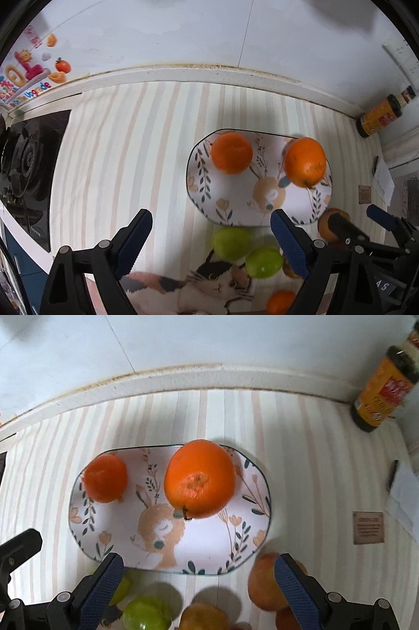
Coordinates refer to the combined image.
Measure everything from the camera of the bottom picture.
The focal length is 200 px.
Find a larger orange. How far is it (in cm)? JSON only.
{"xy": [199, 482], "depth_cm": 18.2}
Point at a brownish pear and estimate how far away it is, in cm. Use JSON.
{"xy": [202, 628], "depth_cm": 17.2}
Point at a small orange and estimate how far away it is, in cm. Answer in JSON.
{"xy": [105, 482], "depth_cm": 22.5}
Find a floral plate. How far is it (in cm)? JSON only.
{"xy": [209, 555], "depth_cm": 23.1}
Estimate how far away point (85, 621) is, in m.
0.061
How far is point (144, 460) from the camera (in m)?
0.265
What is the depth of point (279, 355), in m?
0.224
